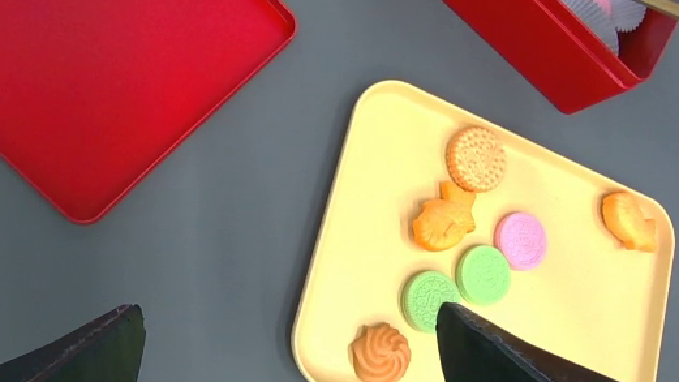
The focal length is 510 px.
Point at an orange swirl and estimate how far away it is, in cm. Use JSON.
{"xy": [381, 355], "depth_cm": 33.5}
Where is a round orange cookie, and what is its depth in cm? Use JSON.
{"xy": [477, 162], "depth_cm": 37.3}
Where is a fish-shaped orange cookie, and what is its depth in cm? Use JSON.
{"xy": [624, 220], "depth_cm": 40.2}
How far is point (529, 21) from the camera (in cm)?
36.1
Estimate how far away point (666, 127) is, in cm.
45.4
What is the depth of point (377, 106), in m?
0.364
